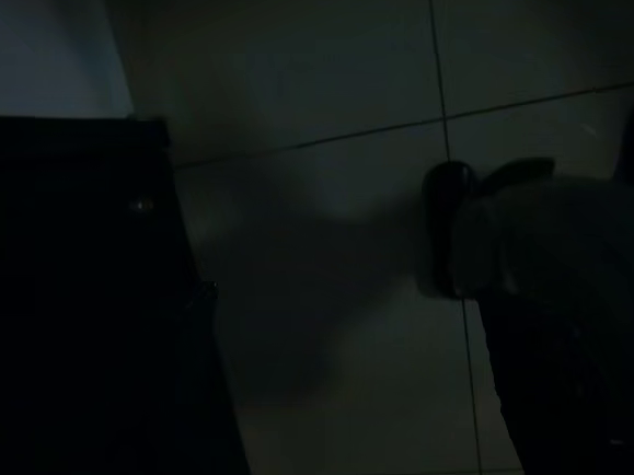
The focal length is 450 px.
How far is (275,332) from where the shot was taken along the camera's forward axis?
2.144 feet

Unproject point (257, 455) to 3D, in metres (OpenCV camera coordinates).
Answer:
(-0.096, 0.355, 0.716)

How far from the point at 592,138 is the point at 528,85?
0.10m

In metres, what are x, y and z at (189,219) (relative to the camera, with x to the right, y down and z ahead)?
(-0.175, -0.025, 0.617)

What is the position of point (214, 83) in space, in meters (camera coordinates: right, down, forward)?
(-0.130, -0.194, 0.566)

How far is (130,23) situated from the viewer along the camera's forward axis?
54.6cm

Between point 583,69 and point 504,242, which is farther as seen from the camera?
point 583,69

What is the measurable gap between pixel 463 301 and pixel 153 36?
0.52 metres

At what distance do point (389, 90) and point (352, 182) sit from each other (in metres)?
0.12

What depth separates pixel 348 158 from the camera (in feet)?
1.89

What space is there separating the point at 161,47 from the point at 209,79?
6.8 cm

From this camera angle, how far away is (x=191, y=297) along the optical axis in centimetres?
10.1

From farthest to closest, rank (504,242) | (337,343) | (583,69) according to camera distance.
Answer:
(337,343) > (583,69) > (504,242)

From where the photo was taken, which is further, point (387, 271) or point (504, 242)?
point (387, 271)

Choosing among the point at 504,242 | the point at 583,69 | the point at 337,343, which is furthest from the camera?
the point at 337,343

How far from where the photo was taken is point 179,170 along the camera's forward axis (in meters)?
0.60

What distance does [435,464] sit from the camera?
27.06 inches

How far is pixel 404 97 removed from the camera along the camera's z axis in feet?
1.79

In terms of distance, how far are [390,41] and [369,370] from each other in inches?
17.54

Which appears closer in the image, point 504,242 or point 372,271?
point 504,242

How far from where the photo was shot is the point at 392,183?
22.69 inches

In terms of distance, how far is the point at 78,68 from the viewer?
464 mm

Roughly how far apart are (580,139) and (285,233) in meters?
0.38
